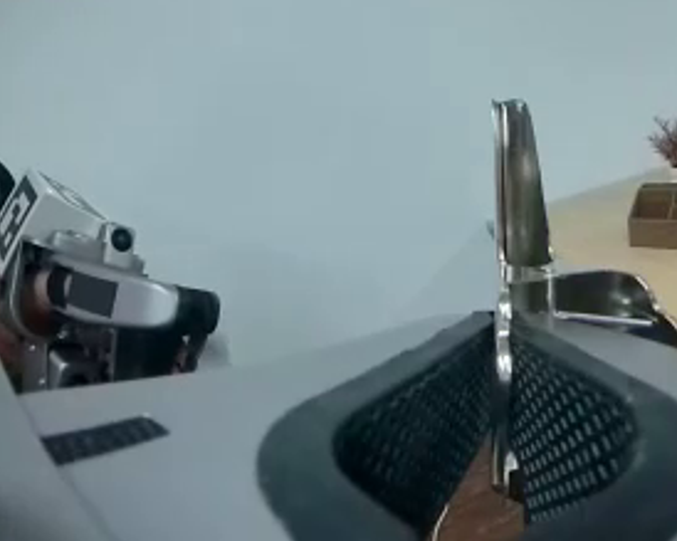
* **Euclidean point column 448, row 196–point column 441, row 107 (cm):** 27.5
* **Euclidean point column 211, row 181–point column 628, row 233 (cm):** 106.8
* **Euclidean point column 473, row 169–point column 371, row 62 (cm):** 44.6
* **point column 628, row 233 camera depth (cm):** 65.8
